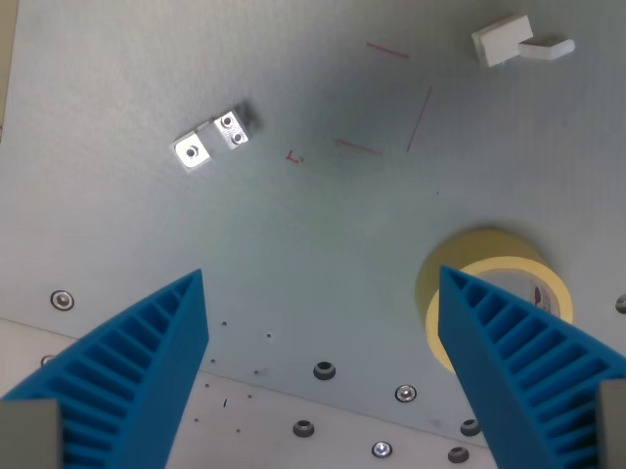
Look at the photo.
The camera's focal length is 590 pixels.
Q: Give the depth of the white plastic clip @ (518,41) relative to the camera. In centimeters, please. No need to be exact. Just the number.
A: 37
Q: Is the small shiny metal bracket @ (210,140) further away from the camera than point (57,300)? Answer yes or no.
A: no
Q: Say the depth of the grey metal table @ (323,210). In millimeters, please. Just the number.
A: 427
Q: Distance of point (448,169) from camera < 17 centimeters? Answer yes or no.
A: no
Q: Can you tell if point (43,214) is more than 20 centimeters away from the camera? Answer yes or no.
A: yes
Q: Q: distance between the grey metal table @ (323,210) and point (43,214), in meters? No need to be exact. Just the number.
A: 0.20
